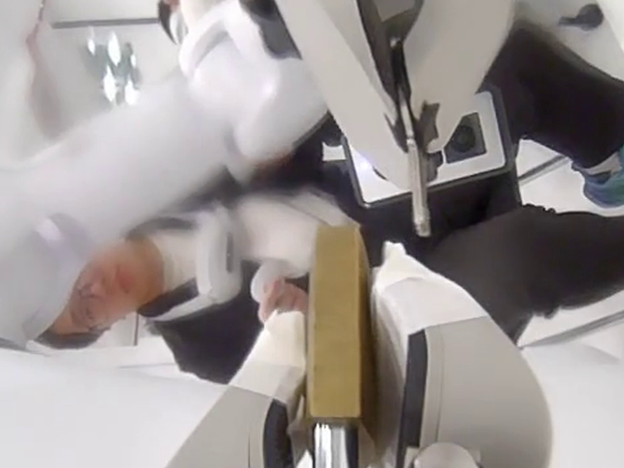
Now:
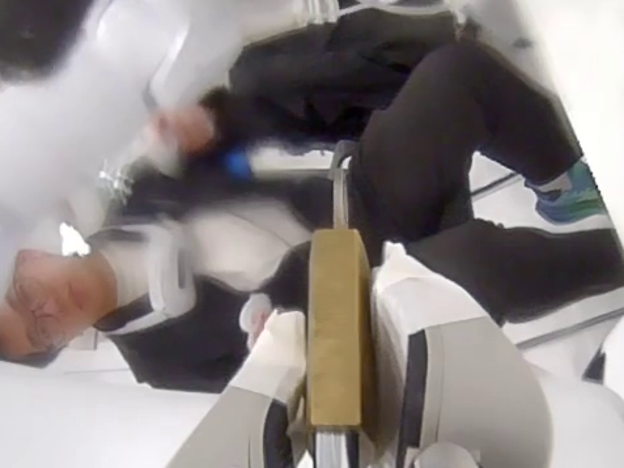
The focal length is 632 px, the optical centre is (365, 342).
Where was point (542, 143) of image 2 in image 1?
[593, 123]
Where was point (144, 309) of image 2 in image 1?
[190, 293]
